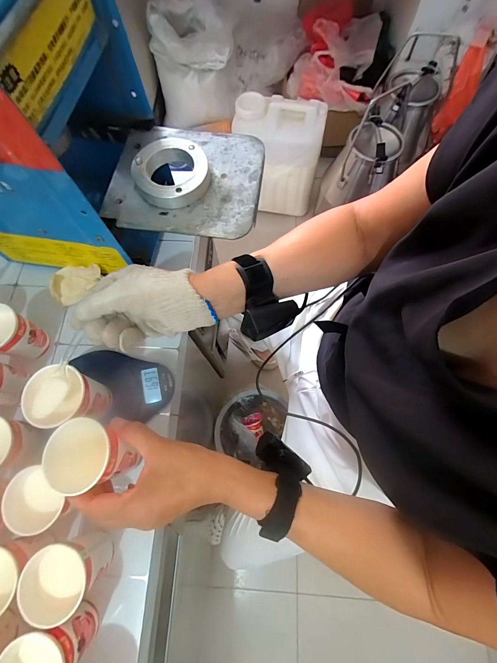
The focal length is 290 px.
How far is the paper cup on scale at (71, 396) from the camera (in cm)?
35.4
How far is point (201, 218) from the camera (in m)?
0.373
